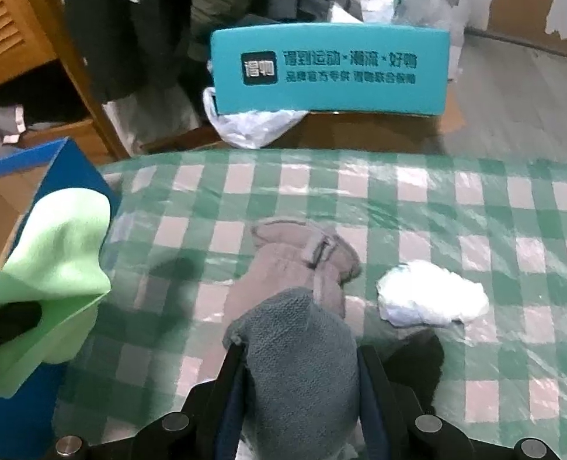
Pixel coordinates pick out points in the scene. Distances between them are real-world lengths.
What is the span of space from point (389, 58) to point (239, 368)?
1.569ft

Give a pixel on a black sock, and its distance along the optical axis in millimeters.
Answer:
[416, 361], 230 millimeters

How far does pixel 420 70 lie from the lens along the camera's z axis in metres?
0.451

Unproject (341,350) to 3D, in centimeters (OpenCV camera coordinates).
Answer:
(1.8, 3.8, 10.7)

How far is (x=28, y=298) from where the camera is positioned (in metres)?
0.158

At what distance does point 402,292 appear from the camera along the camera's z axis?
0.855ft

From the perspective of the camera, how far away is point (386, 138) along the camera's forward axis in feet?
1.863

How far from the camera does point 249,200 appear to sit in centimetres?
36.8

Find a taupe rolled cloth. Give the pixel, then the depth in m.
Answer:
[292,255], 0.271 m

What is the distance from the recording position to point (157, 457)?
0.059 meters

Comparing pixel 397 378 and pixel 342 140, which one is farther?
pixel 342 140

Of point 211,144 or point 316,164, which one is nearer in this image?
point 316,164

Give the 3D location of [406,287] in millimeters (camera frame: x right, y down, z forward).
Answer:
(94, 43, 261)

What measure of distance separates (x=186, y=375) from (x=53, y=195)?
0.593 feet

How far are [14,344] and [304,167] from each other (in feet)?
1.004

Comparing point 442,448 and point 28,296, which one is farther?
point 28,296

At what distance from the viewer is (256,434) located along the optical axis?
101 mm

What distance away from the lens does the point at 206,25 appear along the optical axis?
1.476 feet

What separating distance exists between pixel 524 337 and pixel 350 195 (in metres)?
0.215
